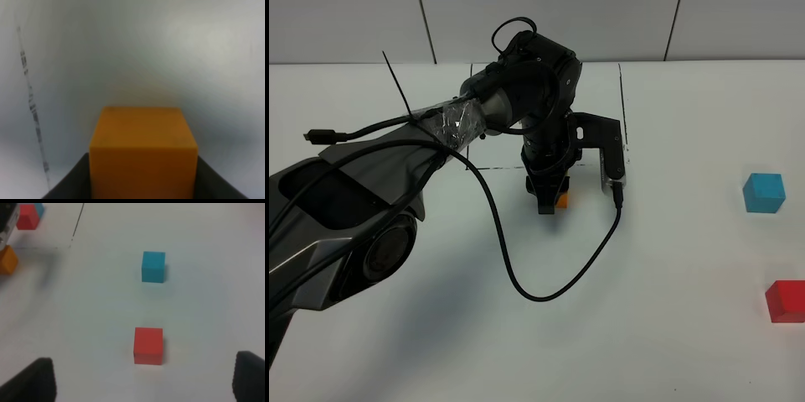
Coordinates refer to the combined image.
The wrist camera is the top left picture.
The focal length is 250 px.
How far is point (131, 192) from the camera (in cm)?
9.9
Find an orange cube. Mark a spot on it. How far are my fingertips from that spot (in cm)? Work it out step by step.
Where the fingertips would meet: at (141, 162), depth ≈ 12.4 cm
Orange cube: at (142, 153), depth ≈ 9.5 cm
Forward = object depth − fingertip depth = 9.5 − 12.4 = -2.9 cm
Right of the fingertips ≈ 0.0 cm
Down from the fingertips ≈ -1.0 cm
Distance = √(forward² + right² + down²) = √((-2.9)² + 0.0² + (-1.0)²) = 3.1 cm
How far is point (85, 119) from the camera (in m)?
0.133
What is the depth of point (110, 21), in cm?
11.7
